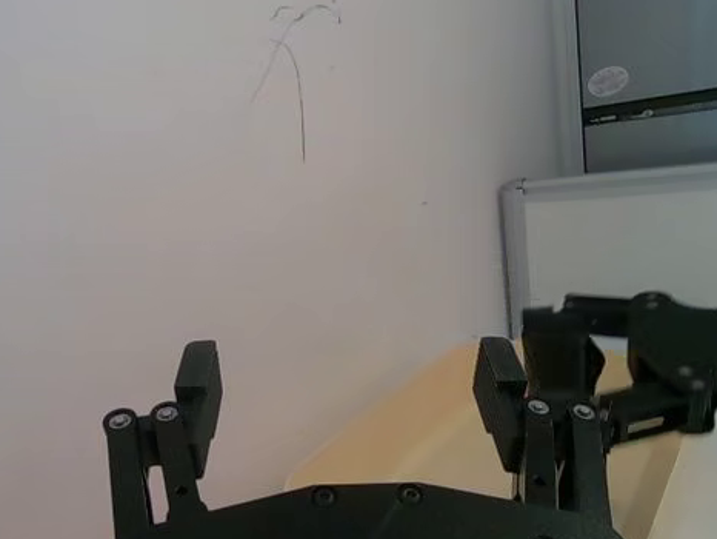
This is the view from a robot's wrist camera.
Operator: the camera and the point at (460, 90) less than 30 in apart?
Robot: No
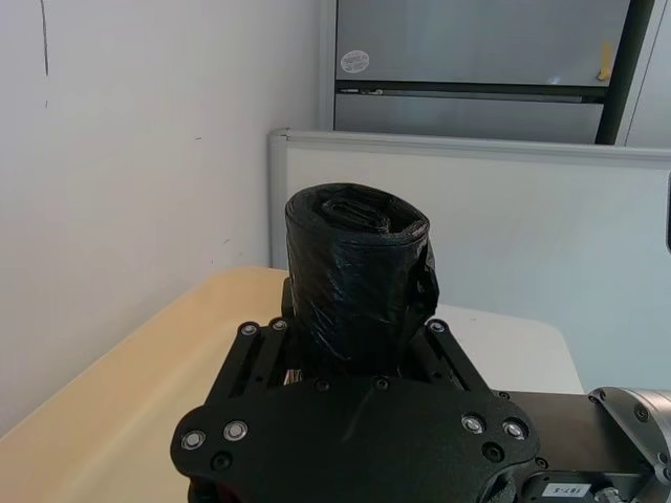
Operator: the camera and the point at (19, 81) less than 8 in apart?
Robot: No
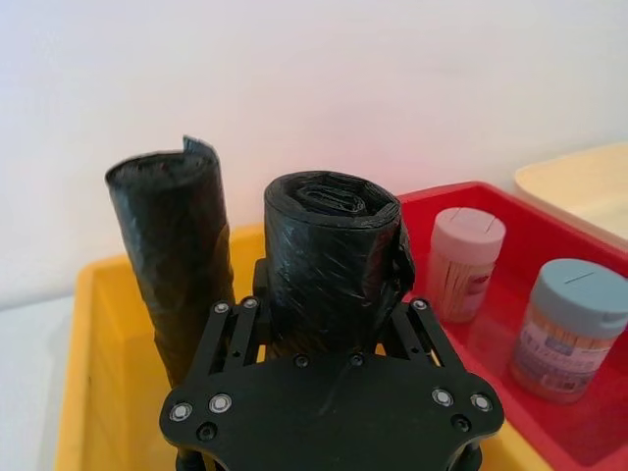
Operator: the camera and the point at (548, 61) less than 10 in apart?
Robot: No
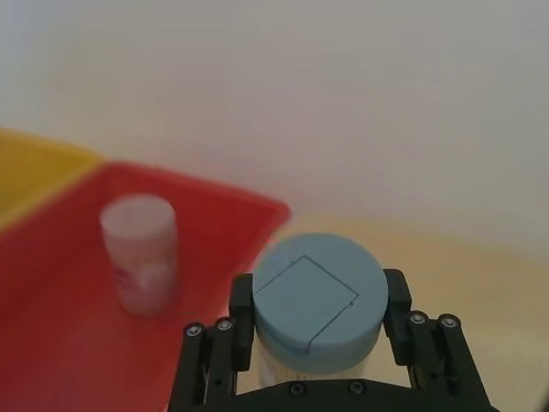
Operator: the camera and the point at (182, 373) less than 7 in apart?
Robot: Yes
